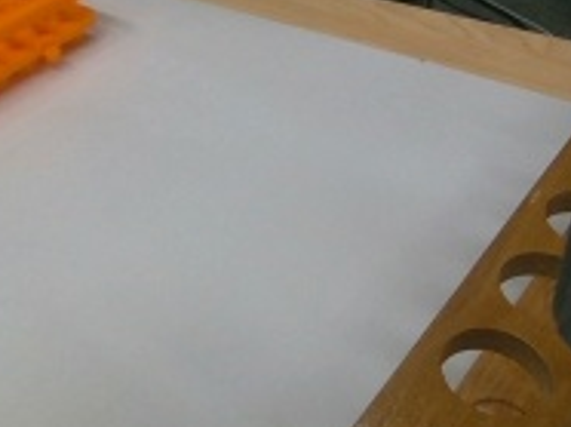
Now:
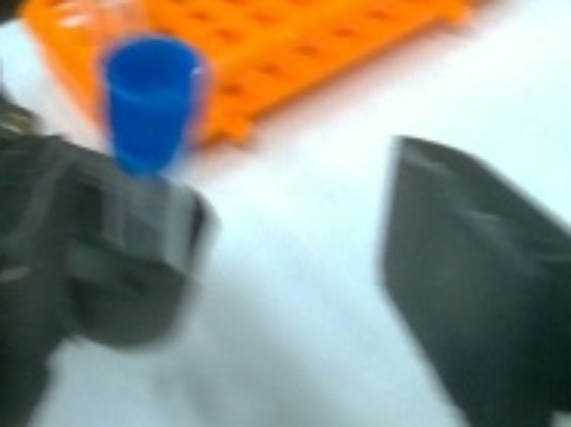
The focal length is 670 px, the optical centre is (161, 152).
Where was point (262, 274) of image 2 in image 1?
out of view
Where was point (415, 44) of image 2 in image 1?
[31, 80]
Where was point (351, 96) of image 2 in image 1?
out of view
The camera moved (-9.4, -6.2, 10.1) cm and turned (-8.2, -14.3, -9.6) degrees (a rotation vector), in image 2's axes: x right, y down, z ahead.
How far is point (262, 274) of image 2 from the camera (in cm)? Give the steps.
In image 1: out of view, so can't triangulate
Depth by eye ≈ 26.3 cm
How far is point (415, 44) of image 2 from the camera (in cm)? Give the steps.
In image 1: (31, 80)
Lens distortion: small
Without the rotation = (31, 80) rotated by (8.2, 14.3, 9.6) degrees = (220, -25)
Parallax in x = 220 − 415 = -195 px
Pixels from centre = 220 − 161 = 59 px
Depth = (focal length × move right − pixels from centre × move ahead) / parallax = (670 × (-9.4) − 59 × 10.1) / (-195) = (-6298 − 595.9) / (-195) = -6893.9 / (-195) = 35.4 cm
